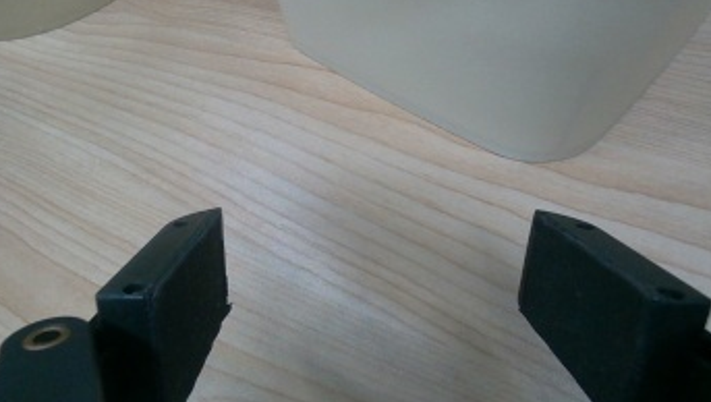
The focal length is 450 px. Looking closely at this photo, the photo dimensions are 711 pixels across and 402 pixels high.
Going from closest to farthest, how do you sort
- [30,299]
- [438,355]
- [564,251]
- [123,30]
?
1. [564,251]
2. [438,355]
3. [30,299]
4. [123,30]

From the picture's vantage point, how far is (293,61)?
197mm

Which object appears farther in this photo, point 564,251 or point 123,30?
point 123,30

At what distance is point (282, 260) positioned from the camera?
0.140 m

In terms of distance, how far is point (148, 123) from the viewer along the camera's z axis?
0.183 m

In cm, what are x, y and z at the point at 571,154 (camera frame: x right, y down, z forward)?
(6.9, -1.5, 15.0)

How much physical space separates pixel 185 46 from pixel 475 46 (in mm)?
144

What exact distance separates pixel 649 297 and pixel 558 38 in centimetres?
7.1

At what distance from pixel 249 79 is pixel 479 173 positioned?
0.343 feet

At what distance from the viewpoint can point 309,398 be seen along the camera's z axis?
0.116 metres

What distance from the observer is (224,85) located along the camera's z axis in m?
0.192

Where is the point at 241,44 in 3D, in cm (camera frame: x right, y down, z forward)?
(-5.3, -7.2, 20.7)

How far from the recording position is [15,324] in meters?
0.135

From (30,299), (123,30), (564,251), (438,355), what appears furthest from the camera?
(123,30)

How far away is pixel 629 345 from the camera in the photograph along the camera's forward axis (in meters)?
0.070

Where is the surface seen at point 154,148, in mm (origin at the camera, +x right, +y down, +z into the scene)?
(-80, -21, 175)

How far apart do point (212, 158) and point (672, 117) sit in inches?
6.36

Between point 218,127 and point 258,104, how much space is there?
1.9 centimetres

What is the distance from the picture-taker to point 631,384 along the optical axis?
0.070 meters

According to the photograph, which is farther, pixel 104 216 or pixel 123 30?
pixel 123 30

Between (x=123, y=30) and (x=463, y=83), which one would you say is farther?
(x=123, y=30)

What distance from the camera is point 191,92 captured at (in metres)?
0.192

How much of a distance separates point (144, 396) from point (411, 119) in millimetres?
131
